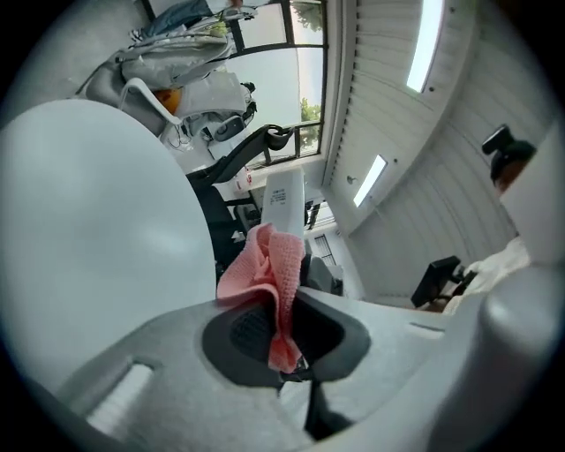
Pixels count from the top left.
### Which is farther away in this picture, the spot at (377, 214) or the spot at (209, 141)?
The spot at (377, 214).

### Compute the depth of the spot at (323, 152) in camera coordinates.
About 11.7 feet.

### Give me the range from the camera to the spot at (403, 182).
About 5.7 feet.

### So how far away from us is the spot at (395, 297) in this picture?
About 7.5 feet.

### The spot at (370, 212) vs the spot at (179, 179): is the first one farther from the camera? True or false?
True.

